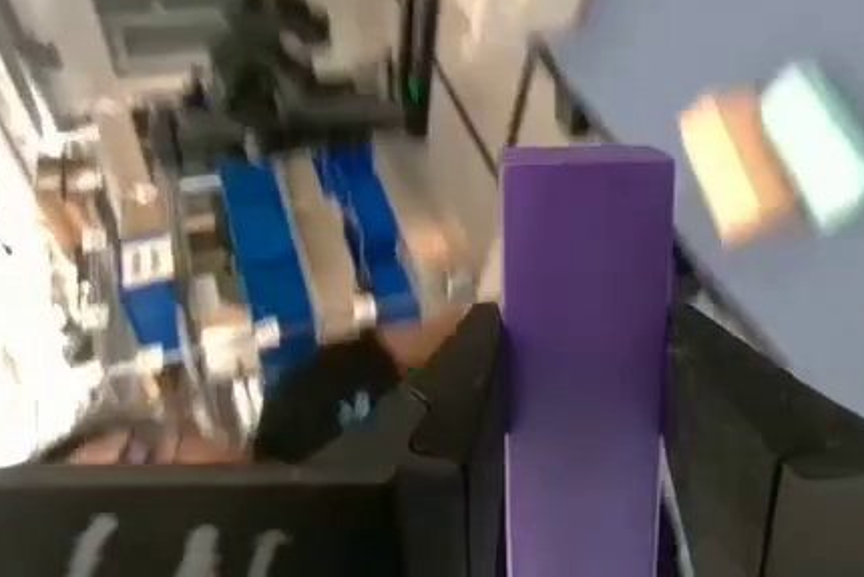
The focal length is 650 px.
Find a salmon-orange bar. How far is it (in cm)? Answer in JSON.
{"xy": [748, 191], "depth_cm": 29.6}
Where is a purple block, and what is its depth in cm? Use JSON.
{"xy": [587, 222], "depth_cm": 8.9}
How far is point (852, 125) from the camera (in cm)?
26.7
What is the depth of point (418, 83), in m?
0.744
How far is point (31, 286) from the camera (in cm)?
265.1
